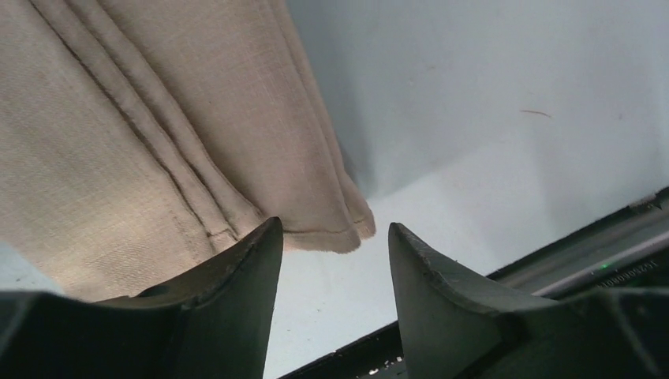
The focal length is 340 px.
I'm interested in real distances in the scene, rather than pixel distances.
The spot at (478, 125) is how far from the spot at (551, 268)? Answer in a sentence.
Answer:
It's about 4.3 inches.
At what distance from the camera does the spot at (551, 268) appear? Answer in a sentence.
Answer:
The camera is 7.9 inches from the spot at (551, 268).
What's the depth to the spot at (153, 271)? Answer in a sentence.
Answer:
The camera is 6.5 inches from the spot at (153, 271).
Check whether the spot at (192, 35) lies at a greater depth than the spot at (476, 224).
Answer:
no
